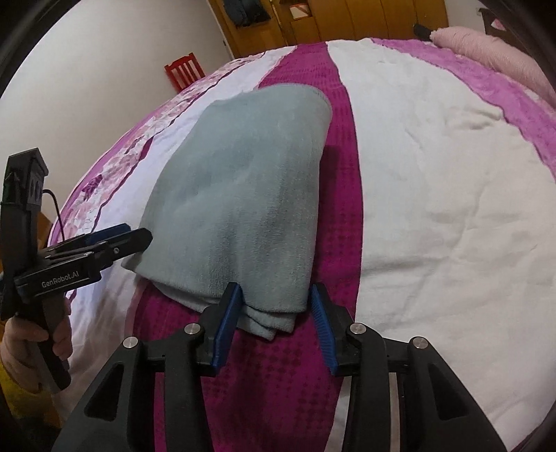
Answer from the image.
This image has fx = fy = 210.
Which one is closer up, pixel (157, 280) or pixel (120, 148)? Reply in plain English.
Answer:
From the camera's viewpoint, the closer of pixel (157, 280) and pixel (120, 148) is pixel (157, 280).
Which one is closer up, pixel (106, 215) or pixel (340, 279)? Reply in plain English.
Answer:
From the camera's viewpoint, the closer of pixel (106, 215) and pixel (340, 279) is pixel (340, 279).
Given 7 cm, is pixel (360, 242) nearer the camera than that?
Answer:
nope
